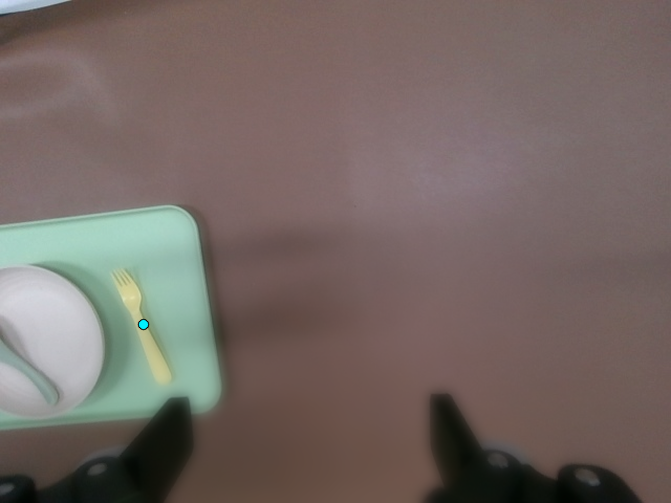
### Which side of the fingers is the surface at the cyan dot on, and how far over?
Left: 23.3 cm

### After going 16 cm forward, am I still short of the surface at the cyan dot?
Yes

